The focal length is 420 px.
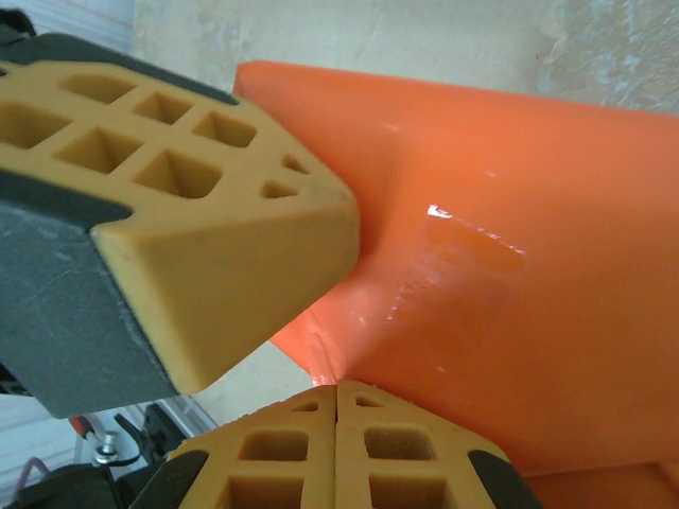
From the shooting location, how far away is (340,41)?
0.939 feet

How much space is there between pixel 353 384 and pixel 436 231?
0.039 m

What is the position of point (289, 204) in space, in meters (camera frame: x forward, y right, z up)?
(0.064, -0.007, 0.007)

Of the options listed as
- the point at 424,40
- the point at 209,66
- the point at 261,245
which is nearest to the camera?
the point at 261,245

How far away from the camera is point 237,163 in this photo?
0.222 feet

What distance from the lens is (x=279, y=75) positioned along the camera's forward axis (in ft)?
0.299

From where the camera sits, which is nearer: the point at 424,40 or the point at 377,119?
the point at 377,119

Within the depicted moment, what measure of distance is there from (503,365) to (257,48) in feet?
1.143

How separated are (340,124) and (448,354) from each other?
0.047 m

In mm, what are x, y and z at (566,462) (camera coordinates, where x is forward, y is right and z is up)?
(66, 37, -34)

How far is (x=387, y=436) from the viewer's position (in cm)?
7.2

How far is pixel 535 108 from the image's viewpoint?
64 mm

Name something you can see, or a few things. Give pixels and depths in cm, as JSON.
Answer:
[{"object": "paper", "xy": [532, 318], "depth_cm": 6.3}]

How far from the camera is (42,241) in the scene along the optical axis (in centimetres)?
5.0

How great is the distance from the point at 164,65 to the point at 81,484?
0.408 m

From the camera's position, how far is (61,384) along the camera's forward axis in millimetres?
70

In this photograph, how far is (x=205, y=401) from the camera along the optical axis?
41.3 centimetres

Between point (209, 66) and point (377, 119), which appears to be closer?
point (377, 119)
